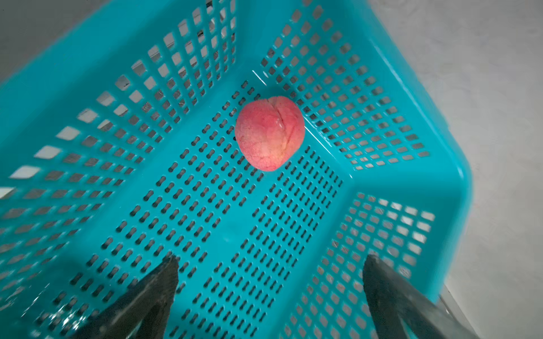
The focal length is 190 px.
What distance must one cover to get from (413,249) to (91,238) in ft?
0.880

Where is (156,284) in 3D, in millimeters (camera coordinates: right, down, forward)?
(-47, 47, 78)

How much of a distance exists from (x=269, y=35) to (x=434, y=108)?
14.3 centimetres

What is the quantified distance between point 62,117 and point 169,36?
0.209 feet

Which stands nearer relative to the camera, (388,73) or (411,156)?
(388,73)

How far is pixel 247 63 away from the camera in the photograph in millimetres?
194

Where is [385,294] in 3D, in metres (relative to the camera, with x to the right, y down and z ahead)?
(0.047, 0.050, 0.077)

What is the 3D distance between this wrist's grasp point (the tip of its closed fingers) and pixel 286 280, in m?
0.135

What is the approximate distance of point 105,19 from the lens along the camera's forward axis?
0.081 meters

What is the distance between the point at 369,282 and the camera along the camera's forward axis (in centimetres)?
8.8

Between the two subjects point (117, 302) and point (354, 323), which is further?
point (354, 323)

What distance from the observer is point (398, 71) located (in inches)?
5.22

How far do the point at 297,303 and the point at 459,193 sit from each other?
17.8cm

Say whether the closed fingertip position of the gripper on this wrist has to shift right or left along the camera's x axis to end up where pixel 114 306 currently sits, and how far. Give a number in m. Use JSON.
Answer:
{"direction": "left", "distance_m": 0.052}

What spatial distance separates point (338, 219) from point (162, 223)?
18.9 centimetres

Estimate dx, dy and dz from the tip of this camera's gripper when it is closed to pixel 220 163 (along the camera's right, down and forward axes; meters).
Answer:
(-0.050, -0.050, 0.093)

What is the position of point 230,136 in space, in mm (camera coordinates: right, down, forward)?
(-41, -25, 192)

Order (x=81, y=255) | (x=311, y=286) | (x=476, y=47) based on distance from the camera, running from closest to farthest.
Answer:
(x=476, y=47) → (x=81, y=255) → (x=311, y=286)

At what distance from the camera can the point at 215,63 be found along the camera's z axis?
0.514 ft

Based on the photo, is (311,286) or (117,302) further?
(311,286)

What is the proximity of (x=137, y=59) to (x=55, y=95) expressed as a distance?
3.6cm

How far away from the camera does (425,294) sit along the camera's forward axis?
14.2 cm

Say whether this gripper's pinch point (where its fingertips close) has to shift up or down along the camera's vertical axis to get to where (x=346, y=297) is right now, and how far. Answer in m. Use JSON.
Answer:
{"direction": "down", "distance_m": 0.066}

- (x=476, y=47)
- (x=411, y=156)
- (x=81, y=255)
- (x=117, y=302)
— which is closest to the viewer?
(x=117, y=302)

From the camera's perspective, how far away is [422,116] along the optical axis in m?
0.142

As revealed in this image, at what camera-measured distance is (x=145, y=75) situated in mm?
104

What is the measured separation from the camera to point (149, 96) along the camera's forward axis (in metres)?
0.116
